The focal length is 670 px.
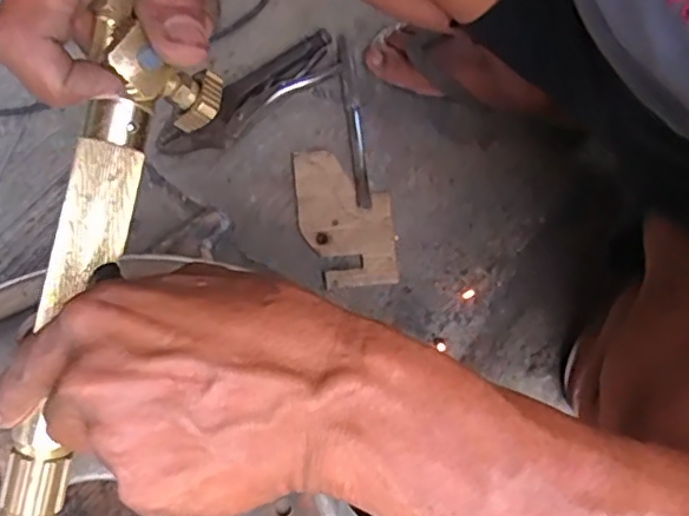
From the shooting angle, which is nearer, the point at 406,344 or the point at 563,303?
the point at 406,344

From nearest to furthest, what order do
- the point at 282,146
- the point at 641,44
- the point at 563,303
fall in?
the point at 641,44, the point at 563,303, the point at 282,146

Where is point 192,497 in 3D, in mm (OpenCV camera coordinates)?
(-47, 75, 207)

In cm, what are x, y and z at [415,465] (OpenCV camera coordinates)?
(2.1, 6.2, 20.1)

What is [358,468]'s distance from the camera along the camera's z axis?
0.20 metres

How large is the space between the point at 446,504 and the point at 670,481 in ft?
0.21

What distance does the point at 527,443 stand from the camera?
0.645ft

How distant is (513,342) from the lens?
2.051ft

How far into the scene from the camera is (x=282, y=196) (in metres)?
0.67

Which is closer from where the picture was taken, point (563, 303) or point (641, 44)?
point (641, 44)

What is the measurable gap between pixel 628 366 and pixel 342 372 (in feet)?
0.48

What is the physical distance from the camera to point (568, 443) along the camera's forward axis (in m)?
0.20

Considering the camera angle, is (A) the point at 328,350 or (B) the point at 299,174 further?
(B) the point at 299,174

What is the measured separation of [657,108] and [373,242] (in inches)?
12.36

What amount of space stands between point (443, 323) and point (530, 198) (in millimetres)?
161

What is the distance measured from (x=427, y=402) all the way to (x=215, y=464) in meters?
0.07

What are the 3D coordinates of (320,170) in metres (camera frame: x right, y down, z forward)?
(-0.025, -0.090, 0.682)

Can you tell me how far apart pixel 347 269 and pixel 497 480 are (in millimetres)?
453

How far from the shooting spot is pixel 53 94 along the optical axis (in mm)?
234

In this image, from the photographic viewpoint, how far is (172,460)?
20.4 cm

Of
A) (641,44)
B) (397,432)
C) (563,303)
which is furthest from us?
(563,303)

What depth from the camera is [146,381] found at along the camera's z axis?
20.3 centimetres

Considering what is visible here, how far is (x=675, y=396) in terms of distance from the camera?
26.3cm
